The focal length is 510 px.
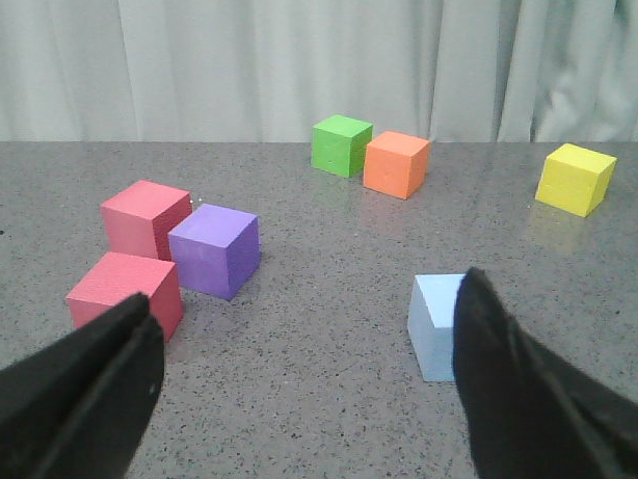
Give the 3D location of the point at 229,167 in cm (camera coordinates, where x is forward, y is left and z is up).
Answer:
(70.2, 12.4, 9.9)

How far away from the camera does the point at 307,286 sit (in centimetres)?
49.3

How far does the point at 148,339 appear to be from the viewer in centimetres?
9.8

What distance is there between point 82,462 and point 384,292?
42.2cm

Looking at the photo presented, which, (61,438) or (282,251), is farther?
(282,251)

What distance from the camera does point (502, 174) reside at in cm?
70.1

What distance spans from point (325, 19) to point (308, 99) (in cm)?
11.3

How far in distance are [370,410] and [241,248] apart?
0.183 metres

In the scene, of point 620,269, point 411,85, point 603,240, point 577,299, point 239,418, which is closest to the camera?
point 239,418

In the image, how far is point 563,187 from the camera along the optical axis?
2.010ft

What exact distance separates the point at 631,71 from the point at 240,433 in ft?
2.456

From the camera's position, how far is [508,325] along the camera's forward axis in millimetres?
91

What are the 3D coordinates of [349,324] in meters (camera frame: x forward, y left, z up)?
(0.452, -0.027, -0.075)

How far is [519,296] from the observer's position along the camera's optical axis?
0.488 m

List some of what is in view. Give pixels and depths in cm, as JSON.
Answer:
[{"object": "purple cube", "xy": [216, 250], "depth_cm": 44.5}]

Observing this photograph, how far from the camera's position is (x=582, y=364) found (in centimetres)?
41.9

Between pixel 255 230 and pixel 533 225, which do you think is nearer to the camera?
pixel 255 230

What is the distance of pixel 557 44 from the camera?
734 millimetres
